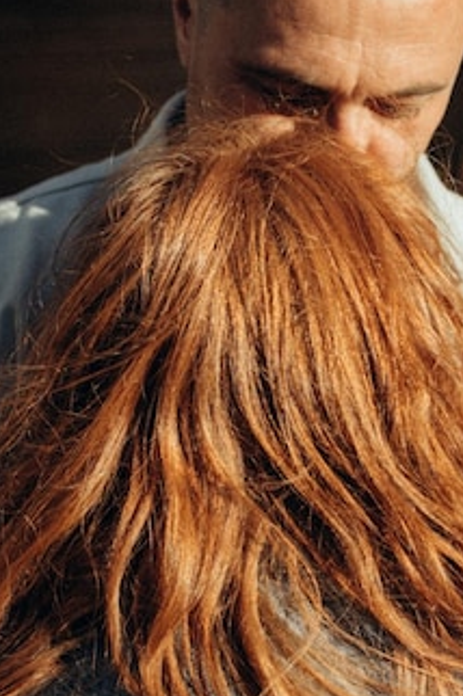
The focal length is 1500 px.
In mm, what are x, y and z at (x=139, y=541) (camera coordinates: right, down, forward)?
(-86, 182, 1413)

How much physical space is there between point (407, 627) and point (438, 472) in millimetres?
152

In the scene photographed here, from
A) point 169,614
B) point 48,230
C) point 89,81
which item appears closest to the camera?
point 169,614

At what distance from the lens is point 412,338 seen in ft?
4.76

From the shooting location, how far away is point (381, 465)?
141cm

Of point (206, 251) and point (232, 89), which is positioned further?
point (232, 89)

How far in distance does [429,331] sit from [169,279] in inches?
10.3

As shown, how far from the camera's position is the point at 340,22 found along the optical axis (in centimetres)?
191

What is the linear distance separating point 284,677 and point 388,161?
2.76ft

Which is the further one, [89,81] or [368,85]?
[89,81]

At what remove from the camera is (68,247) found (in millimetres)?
1655

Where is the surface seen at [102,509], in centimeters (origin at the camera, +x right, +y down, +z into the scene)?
(-12, 15, 144)

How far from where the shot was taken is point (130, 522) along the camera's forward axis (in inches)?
55.0

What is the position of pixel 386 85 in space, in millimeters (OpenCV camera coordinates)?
(203, -345, 1958)

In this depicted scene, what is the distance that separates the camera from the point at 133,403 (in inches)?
56.1

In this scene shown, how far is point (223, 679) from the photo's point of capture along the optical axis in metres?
1.36

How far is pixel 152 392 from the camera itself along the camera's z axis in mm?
1428

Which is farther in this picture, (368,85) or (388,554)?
(368,85)

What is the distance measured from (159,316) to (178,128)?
25.5 inches

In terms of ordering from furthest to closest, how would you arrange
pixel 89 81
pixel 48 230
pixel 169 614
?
pixel 89 81 > pixel 48 230 > pixel 169 614

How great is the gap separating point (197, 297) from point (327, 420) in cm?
17

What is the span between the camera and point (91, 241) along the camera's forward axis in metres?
1.56

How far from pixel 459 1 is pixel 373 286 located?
0.71 m
